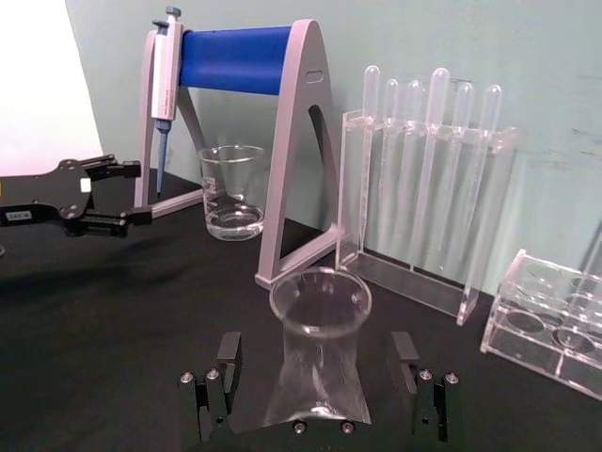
Let me know the depth of the surface at (524, 309). Answer in cm. -> 36.1 centimetres
Is the surface at (180, 353) nearer the camera than the surface at (269, 254) is? Write 1 for yes and 0 for no. -> 1
Could you estimate how much farther the surface at (145, 97) is from the camera than the surface at (468, 78)? Answer in cm. -> 17.0 centimetres
